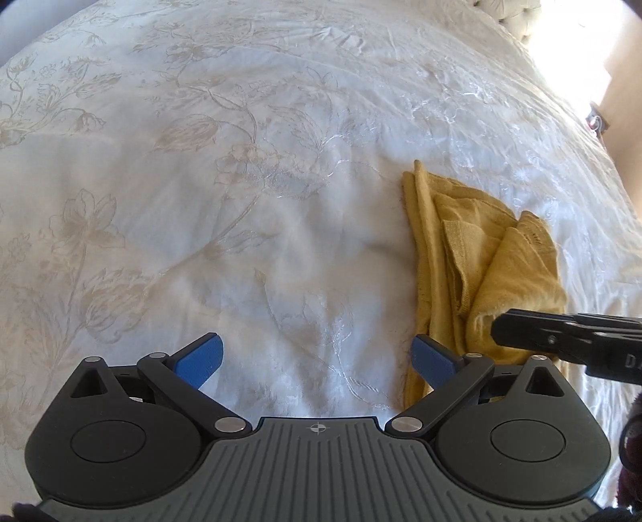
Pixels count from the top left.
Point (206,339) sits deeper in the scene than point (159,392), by 6 cm.
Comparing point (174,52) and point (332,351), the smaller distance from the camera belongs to point (332,351).
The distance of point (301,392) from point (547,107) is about 113 cm.
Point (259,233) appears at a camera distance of 22 cm.
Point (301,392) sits 18 cm from the camera.
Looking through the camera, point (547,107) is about 68 cm away.
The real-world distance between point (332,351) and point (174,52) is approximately 41 cm.
